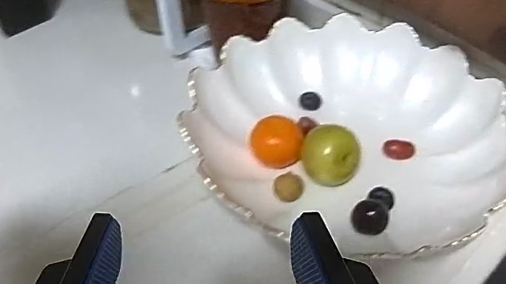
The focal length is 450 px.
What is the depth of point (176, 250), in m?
0.324
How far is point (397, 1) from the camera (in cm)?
40.3
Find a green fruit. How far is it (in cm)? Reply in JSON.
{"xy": [331, 154], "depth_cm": 32.6}
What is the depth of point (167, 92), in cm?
48.7
